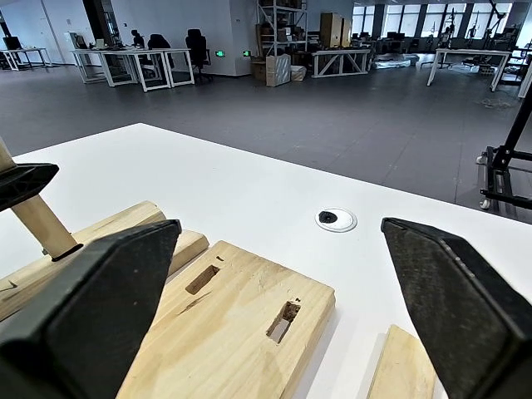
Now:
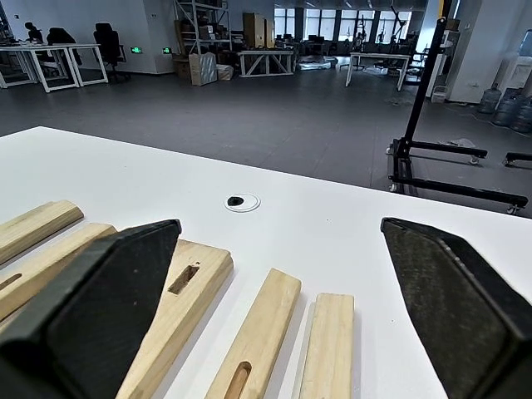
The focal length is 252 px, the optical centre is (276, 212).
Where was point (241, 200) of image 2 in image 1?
[334, 217]
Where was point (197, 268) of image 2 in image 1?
[298, 307]
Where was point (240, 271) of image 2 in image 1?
[344, 315]
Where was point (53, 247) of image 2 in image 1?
hidden
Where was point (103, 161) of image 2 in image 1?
[192, 162]
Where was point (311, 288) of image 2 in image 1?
hidden
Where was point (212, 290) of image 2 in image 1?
[315, 339]
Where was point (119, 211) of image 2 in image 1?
[207, 217]
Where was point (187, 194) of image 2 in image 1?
[274, 205]
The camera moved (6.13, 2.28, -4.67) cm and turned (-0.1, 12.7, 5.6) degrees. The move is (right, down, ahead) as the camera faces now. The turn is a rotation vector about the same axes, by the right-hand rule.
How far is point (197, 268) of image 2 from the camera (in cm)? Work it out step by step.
Match in image 1: (298, 307)
Lens distortion: small
Without the rotation = (298, 307) rotated by (0.1, -12.7, -5.6) degrees = (251, 307)
Shift in x = 251 - 197 = 54 px
Pixels from centre = 251 - 276 = -25 px
Depth = (focal length × move right - pixels from centre × move ahead) / shift = (252 × 6.13 - (-25) × (-4.67)) / 54 = (1544.76 - 116.75) / 54 = 1428.01 / 54 = 26.4 cm
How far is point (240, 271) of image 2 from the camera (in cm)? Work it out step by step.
Match in image 1: (344, 315)
Lens distortion: small
Without the rotation = (344, 315) rotated by (0.1, -12.7, -5.6) degrees = (296, 306)
Shift in x = 296 - 240 = 56 px
Pixels from centre = 296 - 276 = 20 px
Depth = (focal length × move right - pixels from centre × move ahead) / shift = (252 × 6.13 - 20 × (-4.67)) / 56 = (1544.76 - (-93.4)) / 56 = 1638.16 / 56 = 29.3 cm
